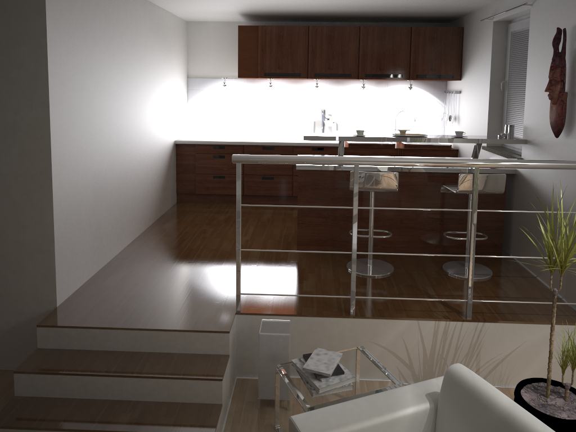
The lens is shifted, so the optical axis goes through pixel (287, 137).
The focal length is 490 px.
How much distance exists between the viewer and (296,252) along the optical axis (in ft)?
14.5

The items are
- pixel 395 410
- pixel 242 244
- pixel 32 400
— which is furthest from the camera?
pixel 242 244

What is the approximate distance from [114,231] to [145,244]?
17.0 inches

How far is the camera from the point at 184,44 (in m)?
6.56

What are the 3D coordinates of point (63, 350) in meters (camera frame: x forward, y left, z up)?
(3.04, 1.38, -1.32)

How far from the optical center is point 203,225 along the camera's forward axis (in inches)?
208

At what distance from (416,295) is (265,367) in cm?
125

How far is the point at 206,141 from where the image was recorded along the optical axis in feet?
20.1

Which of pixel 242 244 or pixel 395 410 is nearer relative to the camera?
pixel 395 410

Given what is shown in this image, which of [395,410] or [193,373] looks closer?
[395,410]

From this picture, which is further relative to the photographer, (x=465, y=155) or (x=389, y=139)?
(x=465, y=155)

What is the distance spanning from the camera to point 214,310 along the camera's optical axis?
3.27 metres

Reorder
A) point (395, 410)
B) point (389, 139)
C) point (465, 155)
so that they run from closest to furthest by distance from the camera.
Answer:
point (395, 410), point (389, 139), point (465, 155)

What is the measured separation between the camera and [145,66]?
500 centimetres

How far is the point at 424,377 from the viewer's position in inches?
128

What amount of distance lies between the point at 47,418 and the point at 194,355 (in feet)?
2.71

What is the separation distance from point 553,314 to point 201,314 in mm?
2068

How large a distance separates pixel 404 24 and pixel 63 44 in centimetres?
452

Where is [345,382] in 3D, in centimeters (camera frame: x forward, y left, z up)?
(252, -30, -126)

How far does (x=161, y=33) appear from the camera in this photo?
18.1 feet

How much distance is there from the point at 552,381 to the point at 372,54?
13.2ft

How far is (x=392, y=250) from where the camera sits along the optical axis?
14.7 ft

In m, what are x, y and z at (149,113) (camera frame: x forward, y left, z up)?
(5.16, 1.45, 0.24)
